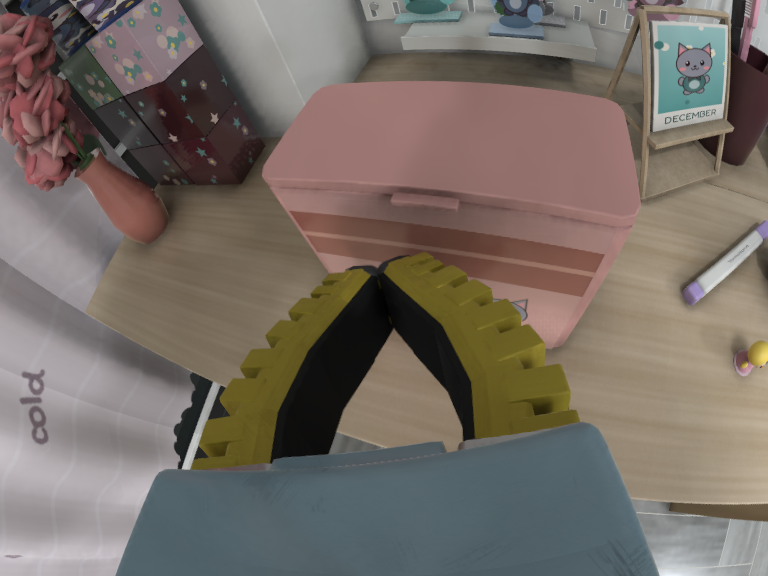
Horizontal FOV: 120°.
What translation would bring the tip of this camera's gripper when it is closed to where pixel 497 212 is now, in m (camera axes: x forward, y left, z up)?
(-0.021, -0.038, 0.029)

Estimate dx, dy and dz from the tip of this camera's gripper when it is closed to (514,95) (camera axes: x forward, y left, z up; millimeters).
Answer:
(-5, -55, 86)

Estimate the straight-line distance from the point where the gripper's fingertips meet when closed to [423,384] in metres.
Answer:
0.10

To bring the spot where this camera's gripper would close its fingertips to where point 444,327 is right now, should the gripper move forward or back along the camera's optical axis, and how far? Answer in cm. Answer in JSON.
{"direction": "back", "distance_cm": 4.7}

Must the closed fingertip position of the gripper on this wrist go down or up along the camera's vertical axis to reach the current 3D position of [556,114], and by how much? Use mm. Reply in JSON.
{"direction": "up", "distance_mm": 73}

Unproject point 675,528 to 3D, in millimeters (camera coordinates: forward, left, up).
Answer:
(591, -759, -627)

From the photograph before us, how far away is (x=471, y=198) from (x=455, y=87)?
6.6 centimetres

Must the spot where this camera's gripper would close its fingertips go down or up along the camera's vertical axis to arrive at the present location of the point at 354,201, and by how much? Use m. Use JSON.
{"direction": "up", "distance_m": 0.037}

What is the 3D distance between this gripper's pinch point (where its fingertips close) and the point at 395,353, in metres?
0.10

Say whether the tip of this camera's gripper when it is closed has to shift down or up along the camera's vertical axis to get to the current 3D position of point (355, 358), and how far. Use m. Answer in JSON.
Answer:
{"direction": "down", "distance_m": 0.020}

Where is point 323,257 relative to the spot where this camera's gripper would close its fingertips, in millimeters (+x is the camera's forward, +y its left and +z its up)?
(56, 34, 20)

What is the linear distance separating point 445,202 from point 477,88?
0.07m

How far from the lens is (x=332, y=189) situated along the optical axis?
0.452 ft

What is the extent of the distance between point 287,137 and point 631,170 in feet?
0.47

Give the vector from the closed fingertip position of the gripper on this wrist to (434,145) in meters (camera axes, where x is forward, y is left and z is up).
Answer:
(-0.011, -0.018, 0.057)

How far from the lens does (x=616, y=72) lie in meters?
0.20

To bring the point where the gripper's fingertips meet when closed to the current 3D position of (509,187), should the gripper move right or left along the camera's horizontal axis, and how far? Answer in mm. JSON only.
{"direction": "right", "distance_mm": 41}

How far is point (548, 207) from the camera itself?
0.355ft

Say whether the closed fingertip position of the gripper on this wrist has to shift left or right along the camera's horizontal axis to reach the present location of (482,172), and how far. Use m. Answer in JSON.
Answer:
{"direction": "right", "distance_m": 0.033}

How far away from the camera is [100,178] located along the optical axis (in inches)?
10.89
